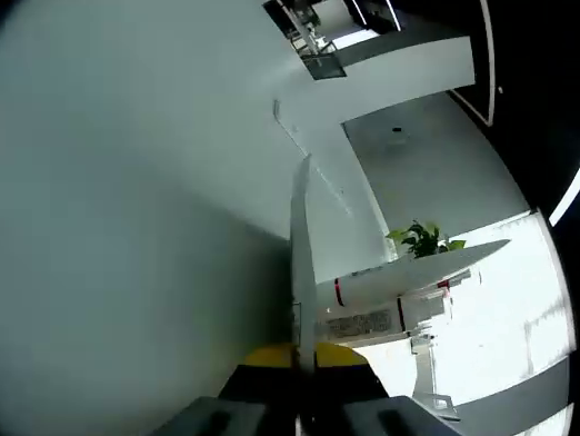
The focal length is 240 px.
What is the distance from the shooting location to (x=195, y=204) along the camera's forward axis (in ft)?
0.422

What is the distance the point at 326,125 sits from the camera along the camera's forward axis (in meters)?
0.603

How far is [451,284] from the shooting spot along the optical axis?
0.181 metres

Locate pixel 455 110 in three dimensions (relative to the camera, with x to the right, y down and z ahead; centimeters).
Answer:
(243.3, -168.4, 261.3)

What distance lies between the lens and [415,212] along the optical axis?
2.375 meters

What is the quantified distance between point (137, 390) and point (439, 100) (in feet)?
13.569

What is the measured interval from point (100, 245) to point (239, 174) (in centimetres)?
12.1

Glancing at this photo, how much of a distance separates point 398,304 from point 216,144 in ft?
0.588

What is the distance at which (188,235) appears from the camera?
4.61 inches

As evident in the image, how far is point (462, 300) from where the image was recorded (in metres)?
1.752

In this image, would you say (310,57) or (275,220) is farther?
(310,57)

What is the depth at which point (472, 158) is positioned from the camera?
7.286ft

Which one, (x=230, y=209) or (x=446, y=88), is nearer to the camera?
(x=230, y=209)

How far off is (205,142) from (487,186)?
9.885 ft

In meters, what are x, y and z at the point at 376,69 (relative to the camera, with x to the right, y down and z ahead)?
(0.901, -1.639, 2.060)

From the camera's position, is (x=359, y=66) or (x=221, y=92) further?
(x=359, y=66)

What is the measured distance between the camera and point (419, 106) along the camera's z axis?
293.4cm

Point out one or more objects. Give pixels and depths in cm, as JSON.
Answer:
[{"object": "green plant", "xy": [425, 237], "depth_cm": 89.0}]
